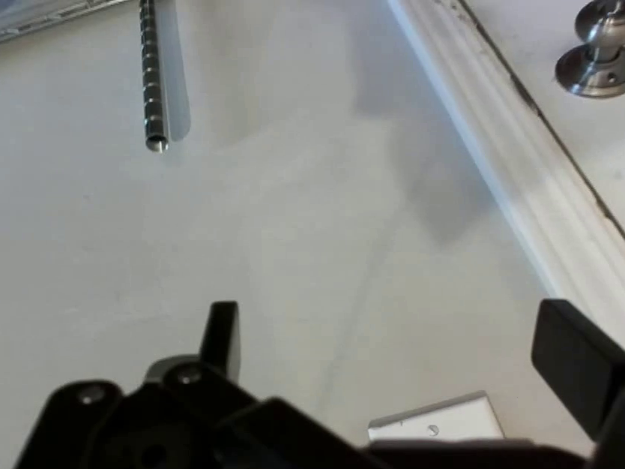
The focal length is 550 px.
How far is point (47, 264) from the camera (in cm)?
52.5
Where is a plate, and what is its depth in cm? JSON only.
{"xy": [444, 422], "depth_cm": 35.7}
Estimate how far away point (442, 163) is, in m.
0.474
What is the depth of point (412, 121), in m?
0.511
